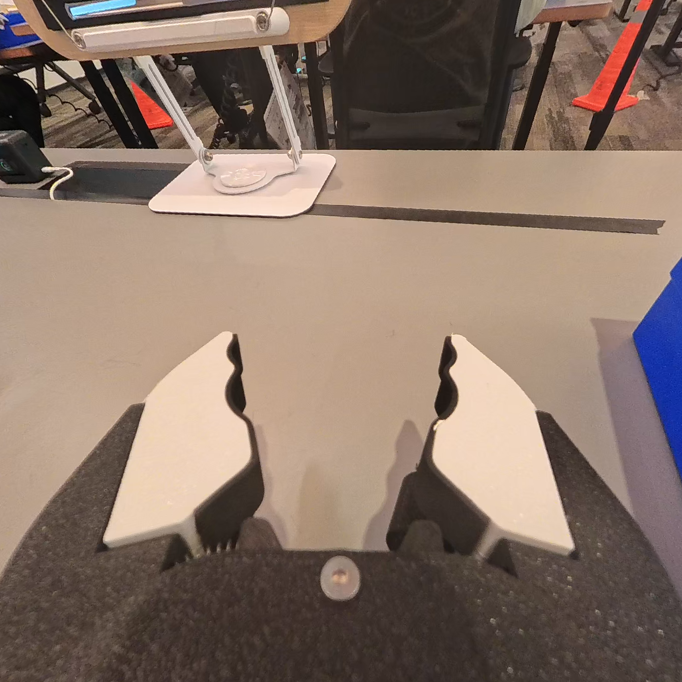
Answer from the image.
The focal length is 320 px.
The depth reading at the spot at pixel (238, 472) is 2.7 inches.
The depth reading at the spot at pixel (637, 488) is 6.5 inches.
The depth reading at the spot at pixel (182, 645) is 1.6 inches.
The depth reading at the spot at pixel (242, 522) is 2.7 inches.
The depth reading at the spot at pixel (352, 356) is 9.5 inches.
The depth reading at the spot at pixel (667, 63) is 109.6 inches.
